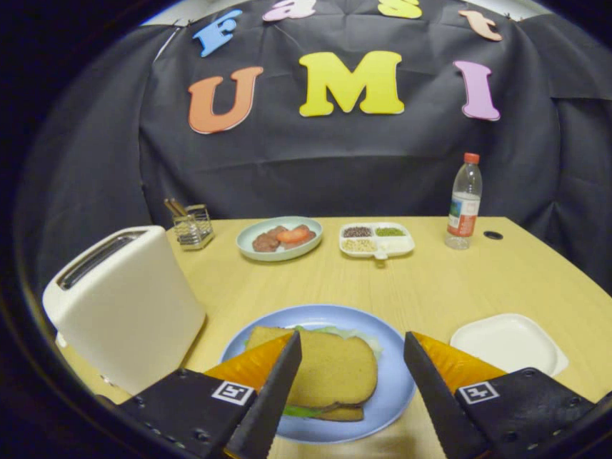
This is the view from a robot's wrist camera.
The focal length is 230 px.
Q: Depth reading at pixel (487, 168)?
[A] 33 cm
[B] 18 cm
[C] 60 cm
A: C
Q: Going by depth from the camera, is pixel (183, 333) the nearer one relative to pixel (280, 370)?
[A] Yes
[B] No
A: B
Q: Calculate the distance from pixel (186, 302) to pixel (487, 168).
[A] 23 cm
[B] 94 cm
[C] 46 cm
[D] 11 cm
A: B
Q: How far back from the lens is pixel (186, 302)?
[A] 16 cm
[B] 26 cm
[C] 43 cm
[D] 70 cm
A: B
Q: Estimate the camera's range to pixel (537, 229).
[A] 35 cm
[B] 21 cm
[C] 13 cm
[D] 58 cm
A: D
